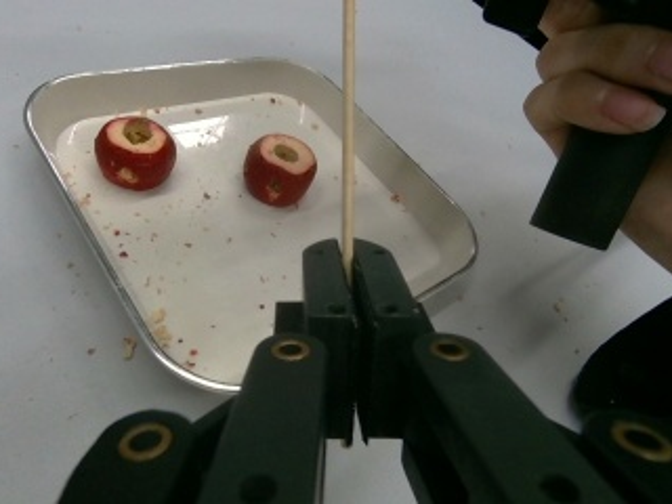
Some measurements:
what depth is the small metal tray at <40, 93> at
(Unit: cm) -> It's roughly 16cm from the lens.
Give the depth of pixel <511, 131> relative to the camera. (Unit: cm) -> I'd say 33cm.
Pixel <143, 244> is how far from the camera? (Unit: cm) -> 16cm, roughly.
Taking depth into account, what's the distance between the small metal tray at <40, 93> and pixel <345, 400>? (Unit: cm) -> About 16cm.
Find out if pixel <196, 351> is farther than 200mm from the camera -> No
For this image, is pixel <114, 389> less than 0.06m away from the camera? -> No
